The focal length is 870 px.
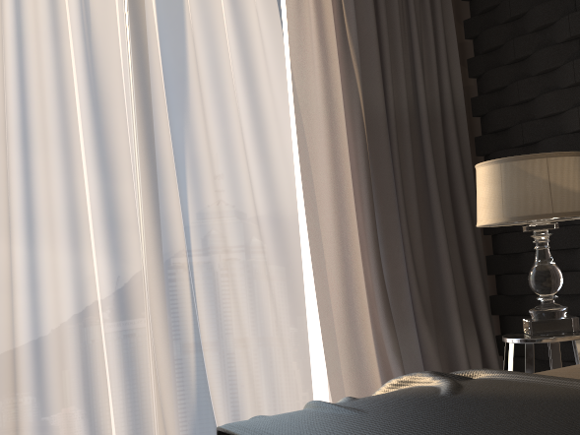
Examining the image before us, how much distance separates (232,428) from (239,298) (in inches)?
72.5

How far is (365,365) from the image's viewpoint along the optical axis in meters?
3.86

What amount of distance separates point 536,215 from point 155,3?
5.96 feet

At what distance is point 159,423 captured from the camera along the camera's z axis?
135 inches

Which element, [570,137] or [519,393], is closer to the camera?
[519,393]

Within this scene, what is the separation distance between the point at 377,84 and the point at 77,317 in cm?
171

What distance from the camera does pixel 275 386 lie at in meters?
3.75

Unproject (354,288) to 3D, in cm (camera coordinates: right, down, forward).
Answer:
(29, 32, 388)

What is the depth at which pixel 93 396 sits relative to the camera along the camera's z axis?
332 centimetres

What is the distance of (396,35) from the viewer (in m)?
4.22

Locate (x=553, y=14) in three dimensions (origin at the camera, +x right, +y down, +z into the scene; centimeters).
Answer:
(115, -89, 366)

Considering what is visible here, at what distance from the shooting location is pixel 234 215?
373 centimetres

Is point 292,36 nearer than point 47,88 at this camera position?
No

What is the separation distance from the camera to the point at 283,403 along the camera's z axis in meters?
3.76

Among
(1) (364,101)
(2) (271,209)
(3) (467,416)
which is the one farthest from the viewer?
(1) (364,101)

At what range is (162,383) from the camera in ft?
11.6

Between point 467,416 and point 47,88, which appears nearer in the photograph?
point 467,416

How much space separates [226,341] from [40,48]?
134 centimetres

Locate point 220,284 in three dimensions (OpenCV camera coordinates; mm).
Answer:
(-280, 276, 3641)

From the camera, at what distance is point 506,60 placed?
13.1 ft

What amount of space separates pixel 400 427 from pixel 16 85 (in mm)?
2361

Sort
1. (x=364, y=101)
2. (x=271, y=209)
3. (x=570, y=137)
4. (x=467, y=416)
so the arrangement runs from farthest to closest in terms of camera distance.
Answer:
(x=364, y=101), (x=271, y=209), (x=570, y=137), (x=467, y=416)

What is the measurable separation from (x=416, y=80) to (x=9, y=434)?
7.76 feet
